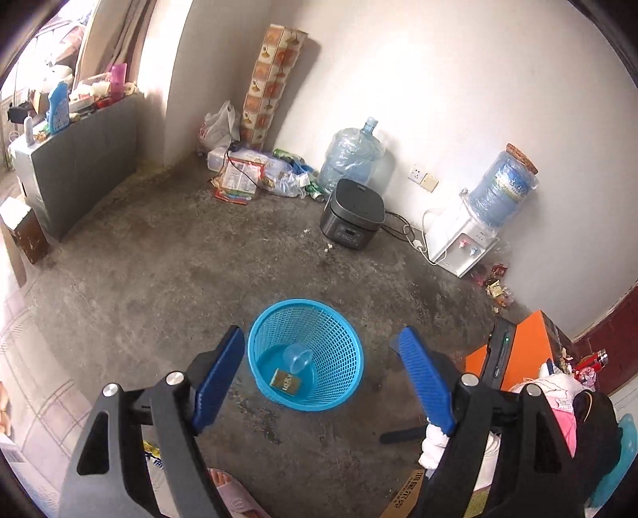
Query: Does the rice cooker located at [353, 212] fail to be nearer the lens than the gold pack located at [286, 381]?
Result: yes
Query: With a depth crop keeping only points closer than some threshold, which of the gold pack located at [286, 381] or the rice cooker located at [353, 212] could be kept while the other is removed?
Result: the gold pack
